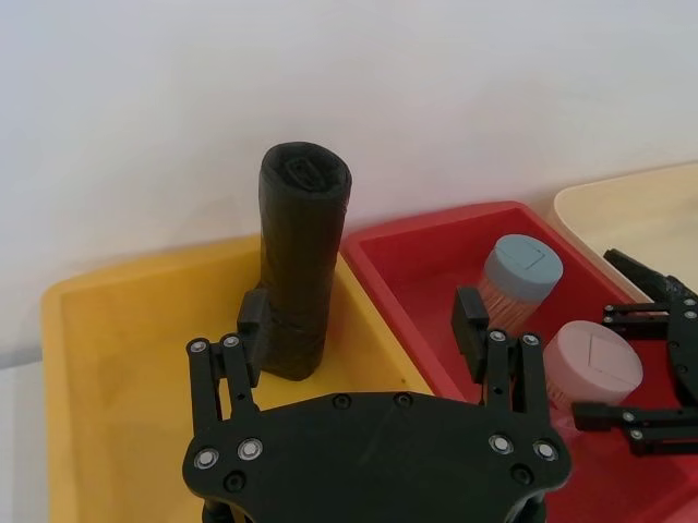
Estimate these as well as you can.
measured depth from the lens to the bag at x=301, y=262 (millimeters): 222
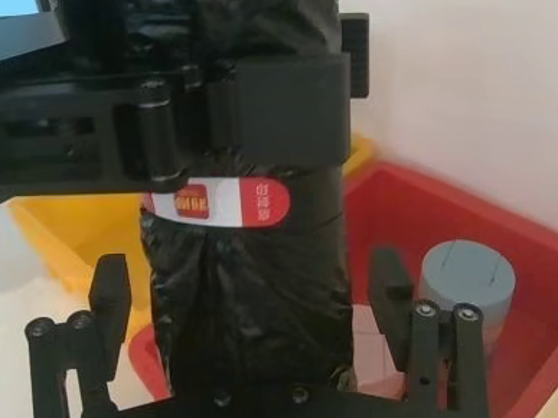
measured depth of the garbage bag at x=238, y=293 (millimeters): 134
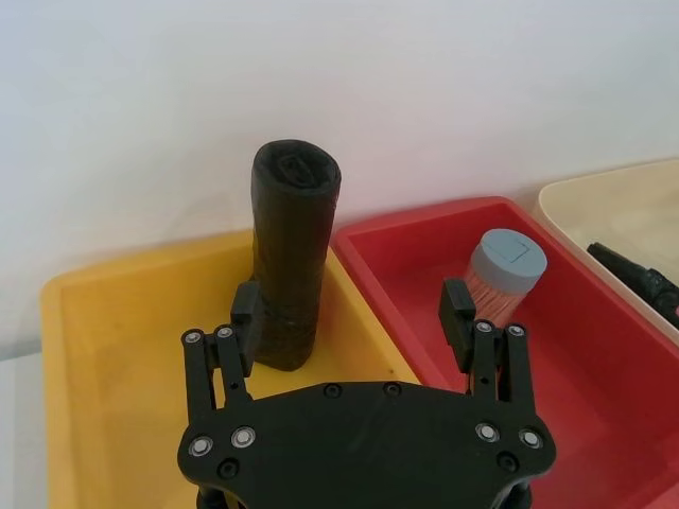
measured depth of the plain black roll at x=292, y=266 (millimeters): 229
